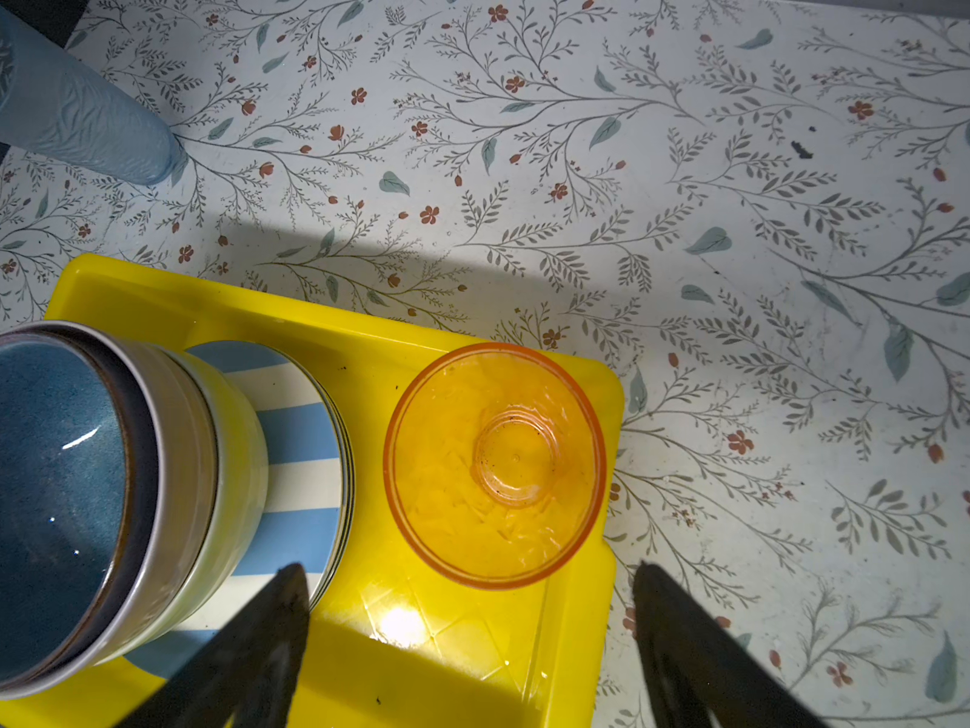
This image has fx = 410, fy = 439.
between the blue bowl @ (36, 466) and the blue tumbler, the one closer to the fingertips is the blue bowl.
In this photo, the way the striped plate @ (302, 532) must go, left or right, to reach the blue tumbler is left.
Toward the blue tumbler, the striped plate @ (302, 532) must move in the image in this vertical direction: up.
